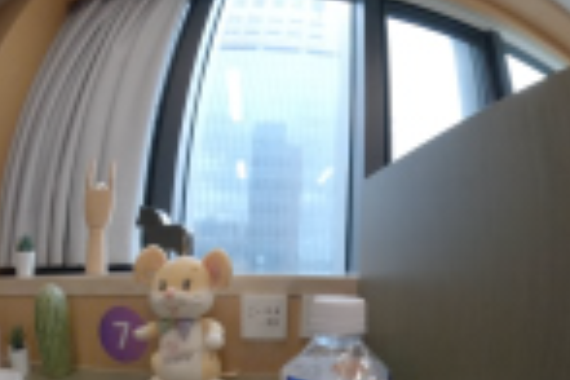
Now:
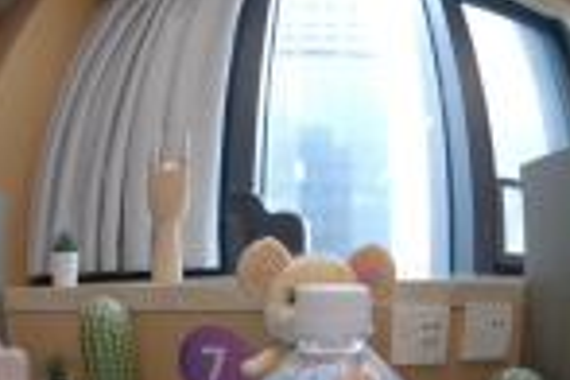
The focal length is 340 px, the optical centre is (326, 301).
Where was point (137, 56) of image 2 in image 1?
[88, 77]
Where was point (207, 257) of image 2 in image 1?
[129, 254]
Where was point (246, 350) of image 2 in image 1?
[139, 323]
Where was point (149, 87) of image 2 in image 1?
[93, 110]
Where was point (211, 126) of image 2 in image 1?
[139, 144]
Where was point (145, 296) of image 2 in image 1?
[79, 285]
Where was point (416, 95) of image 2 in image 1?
[328, 109]
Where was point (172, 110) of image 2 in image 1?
[110, 131]
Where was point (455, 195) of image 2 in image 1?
[354, 201]
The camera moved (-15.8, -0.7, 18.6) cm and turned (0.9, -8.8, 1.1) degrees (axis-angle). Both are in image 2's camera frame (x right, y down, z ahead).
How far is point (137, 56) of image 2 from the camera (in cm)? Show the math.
Same point in image 1: (88, 77)
Lens distortion: too large to triangulate
Estimated depth ~ 67.1 cm
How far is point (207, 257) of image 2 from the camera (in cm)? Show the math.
Same point in image 1: (129, 254)
Lens distortion: too large to triangulate
Estimated depth ~ 79.6 cm
